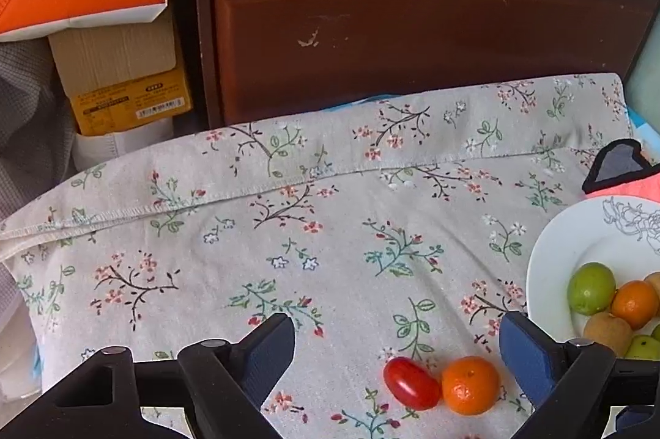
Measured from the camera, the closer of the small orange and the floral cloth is the small orange.
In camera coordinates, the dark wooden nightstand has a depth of 326 mm.
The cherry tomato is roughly 20 mm across.
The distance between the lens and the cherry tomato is 203 mm.
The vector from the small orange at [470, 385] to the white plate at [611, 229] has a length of 169 mm.
